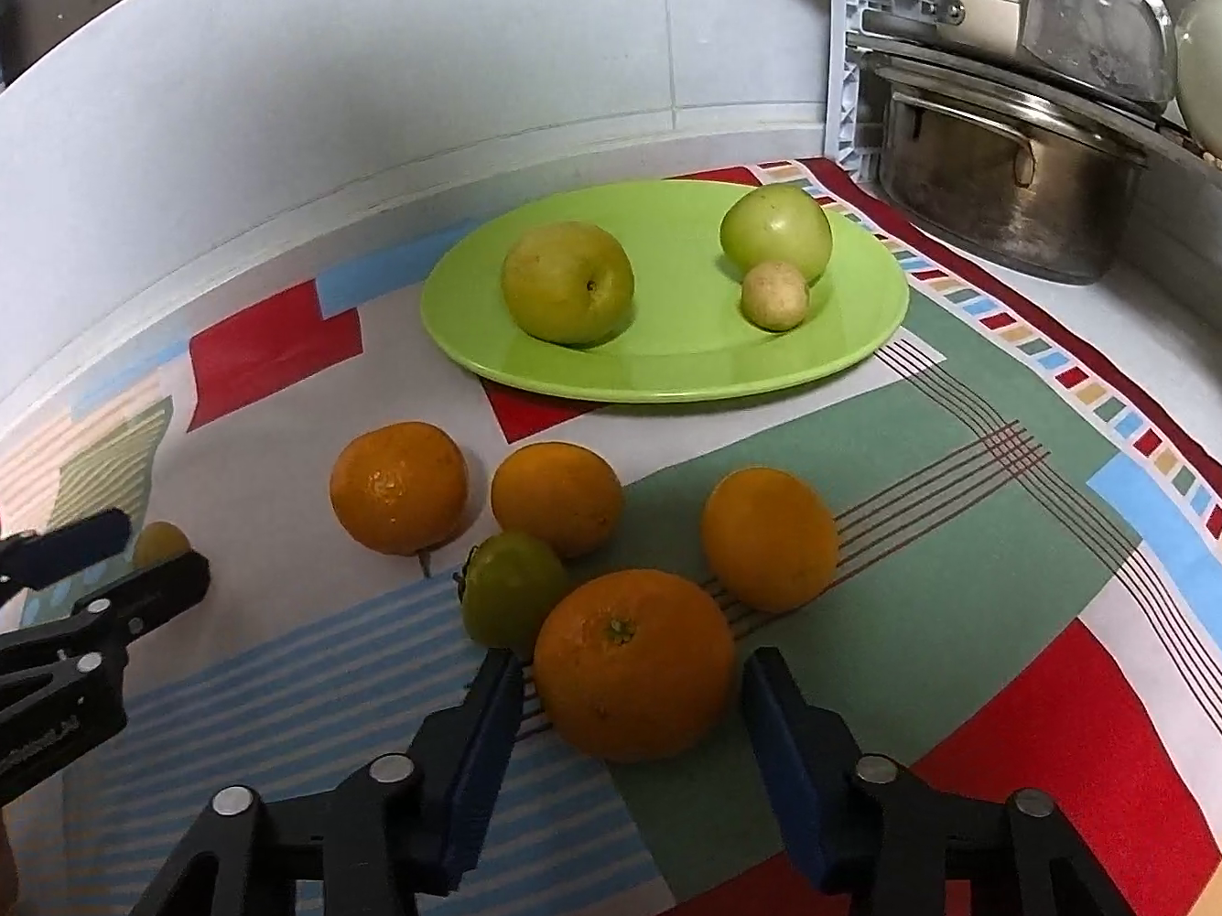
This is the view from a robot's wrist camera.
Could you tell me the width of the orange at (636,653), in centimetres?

4.0

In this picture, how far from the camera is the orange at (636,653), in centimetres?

10.2

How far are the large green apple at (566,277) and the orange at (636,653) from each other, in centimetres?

14.0

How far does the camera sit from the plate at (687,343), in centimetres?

21.3

